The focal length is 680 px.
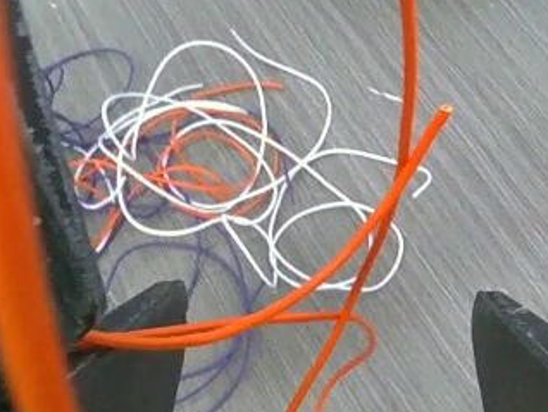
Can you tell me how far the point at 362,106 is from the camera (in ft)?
1.353

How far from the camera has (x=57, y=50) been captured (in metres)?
0.430

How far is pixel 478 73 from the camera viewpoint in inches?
16.71

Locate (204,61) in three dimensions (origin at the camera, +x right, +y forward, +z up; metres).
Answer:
(-0.042, 0.427, 0.089)

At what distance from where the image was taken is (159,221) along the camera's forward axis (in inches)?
14.79

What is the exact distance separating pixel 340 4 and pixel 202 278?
21.1cm

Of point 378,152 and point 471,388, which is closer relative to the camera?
point 471,388

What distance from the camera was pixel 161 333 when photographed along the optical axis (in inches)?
5.09

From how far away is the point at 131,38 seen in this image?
1.428ft

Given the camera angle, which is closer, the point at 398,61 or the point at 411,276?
the point at 411,276

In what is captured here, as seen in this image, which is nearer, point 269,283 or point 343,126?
point 269,283

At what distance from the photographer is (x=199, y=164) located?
392mm

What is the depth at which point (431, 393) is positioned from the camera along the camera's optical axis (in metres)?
0.330

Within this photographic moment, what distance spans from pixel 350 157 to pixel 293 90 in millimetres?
58

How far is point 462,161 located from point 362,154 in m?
0.060

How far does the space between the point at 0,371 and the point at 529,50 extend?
1.396ft

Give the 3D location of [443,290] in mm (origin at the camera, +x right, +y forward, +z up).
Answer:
(92, 356, -46)

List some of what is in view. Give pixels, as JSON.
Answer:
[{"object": "cable", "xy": [11, 283]}]
